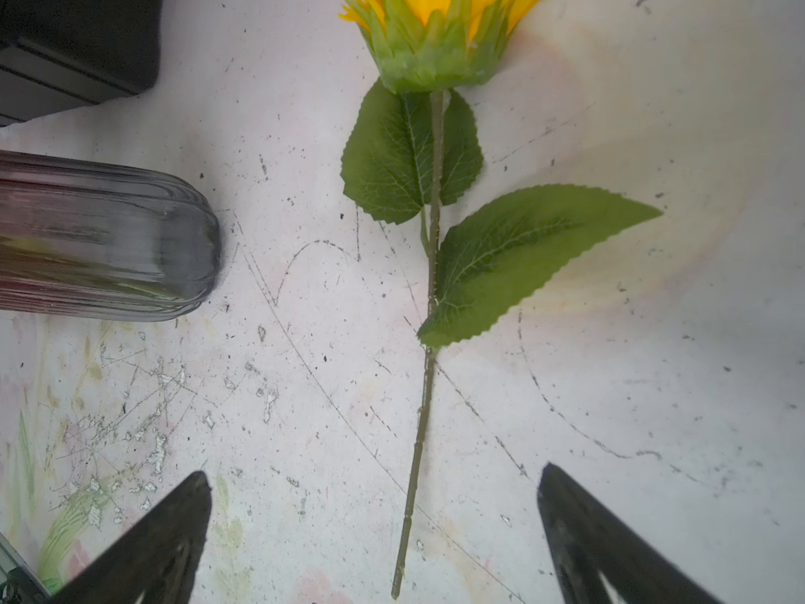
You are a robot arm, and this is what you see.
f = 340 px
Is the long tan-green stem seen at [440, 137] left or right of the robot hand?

Right, that's it.

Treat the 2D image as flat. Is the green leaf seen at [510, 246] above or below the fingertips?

In the 2D image, the green leaf seen at [510, 246] is above the fingertips.

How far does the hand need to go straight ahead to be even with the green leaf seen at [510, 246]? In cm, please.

5.9 centimeters more.

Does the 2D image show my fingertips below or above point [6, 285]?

The fingertips appear below point [6, 285] in the 2D image.

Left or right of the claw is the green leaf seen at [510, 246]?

My answer: right.

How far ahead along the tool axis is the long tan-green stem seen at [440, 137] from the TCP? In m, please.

0.110 meters more.

